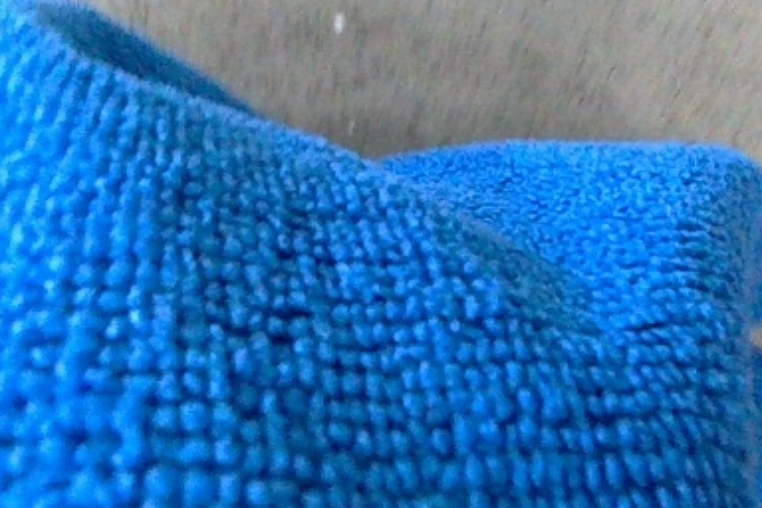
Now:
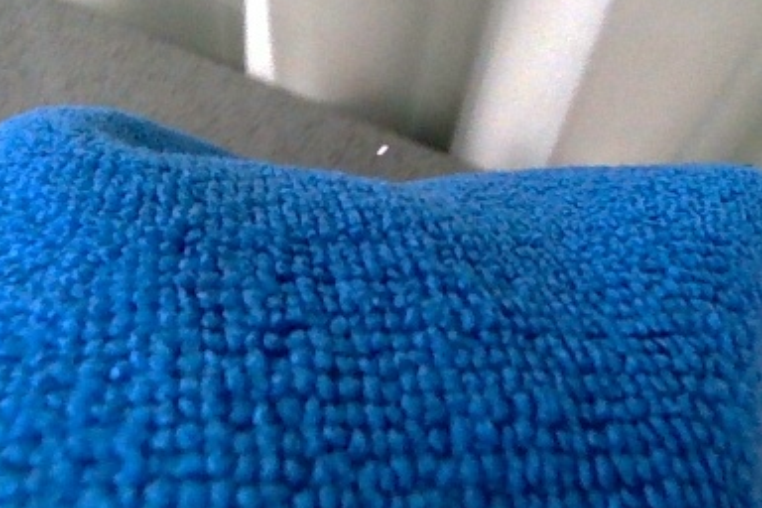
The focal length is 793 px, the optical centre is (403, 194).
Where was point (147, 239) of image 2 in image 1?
moved
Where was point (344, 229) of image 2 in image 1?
moved
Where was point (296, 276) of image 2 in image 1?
moved
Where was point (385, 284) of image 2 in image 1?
moved
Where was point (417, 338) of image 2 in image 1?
moved
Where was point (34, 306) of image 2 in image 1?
moved
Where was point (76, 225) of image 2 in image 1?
moved
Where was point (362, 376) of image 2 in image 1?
moved
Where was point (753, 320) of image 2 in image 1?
on the gripper
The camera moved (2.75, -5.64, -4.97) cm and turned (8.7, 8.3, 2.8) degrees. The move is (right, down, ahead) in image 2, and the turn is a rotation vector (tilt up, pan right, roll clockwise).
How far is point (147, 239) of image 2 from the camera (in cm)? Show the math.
Same point in image 1: it moved, so can't triangulate
Depth ≈ 6.8 cm
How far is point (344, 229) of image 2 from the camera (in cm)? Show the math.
Same point in image 1: it moved, so can't triangulate
Depth ≈ 7.2 cm
